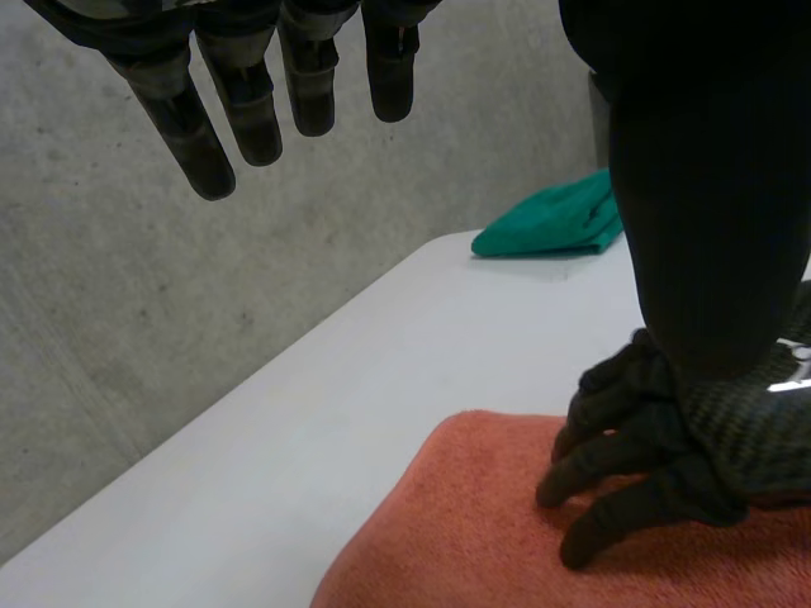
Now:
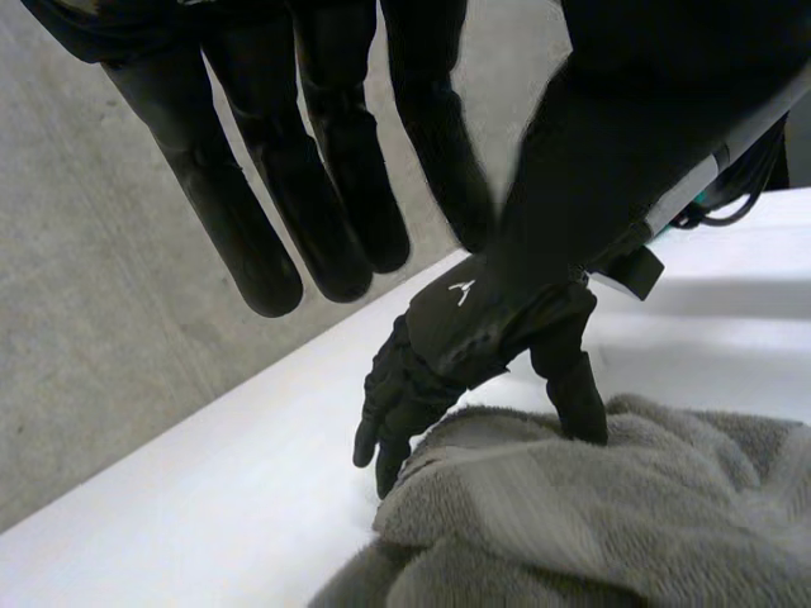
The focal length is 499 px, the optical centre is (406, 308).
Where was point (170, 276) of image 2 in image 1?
[71, 314]
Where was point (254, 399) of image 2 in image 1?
[192, 456]
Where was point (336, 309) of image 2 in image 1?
[279, 334]
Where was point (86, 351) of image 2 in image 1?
out of view
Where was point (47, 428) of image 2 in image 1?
out of view
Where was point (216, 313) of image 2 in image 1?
[134, 354]
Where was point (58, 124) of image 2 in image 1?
out of view
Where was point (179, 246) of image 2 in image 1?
[81, 276]
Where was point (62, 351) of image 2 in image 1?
out of view
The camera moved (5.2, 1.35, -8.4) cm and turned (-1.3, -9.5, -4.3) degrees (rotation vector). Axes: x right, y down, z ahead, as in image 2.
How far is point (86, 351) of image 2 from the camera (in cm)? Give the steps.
Match in image 1: out of view, so can't triangulate
Depth by eye ≈ 64.3 cm
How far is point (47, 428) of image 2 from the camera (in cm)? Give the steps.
Match in image 1: out of view, so can't triangulate
Depth by eye ≈ 62.2 cm
